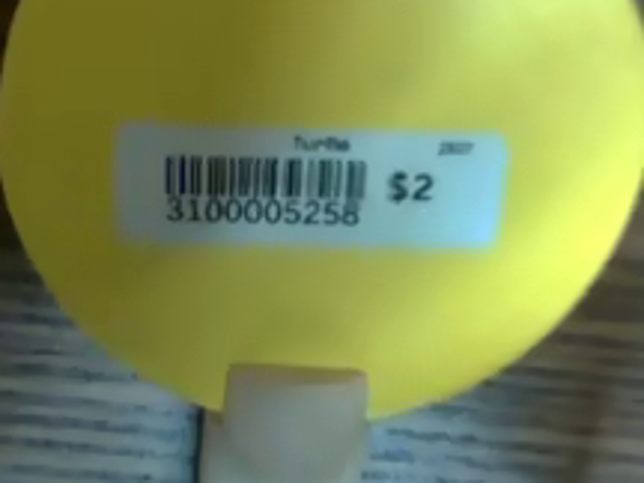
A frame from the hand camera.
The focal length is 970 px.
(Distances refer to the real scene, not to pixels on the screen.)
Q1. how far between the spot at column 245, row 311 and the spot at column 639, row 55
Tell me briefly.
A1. Around 1.4 inches, point to point.

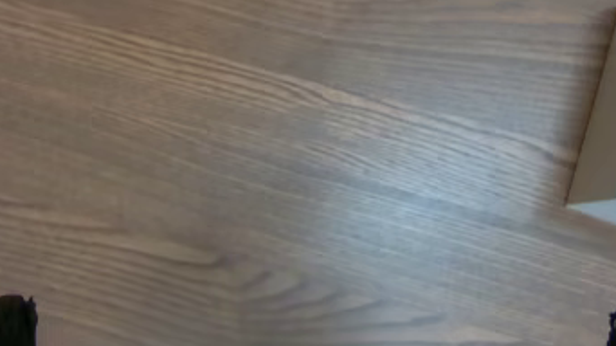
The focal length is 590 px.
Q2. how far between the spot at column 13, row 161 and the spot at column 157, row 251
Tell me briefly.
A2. Around 5.7 inches, point to point.

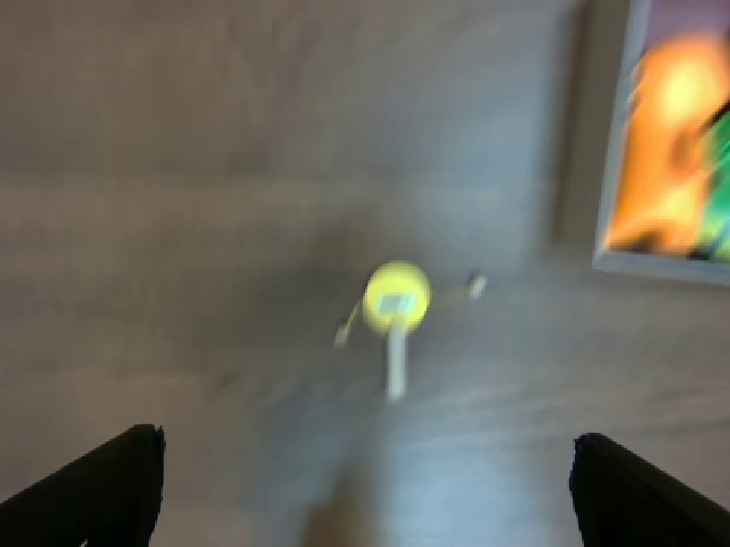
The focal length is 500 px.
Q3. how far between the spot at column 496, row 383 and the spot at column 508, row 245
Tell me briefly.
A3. Around 4.4 inches, point to point.

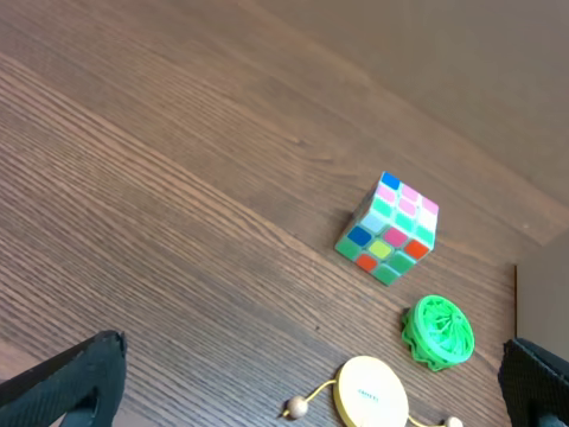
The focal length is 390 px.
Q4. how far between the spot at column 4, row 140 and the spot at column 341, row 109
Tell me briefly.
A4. Around 13.3 inches, point to point.

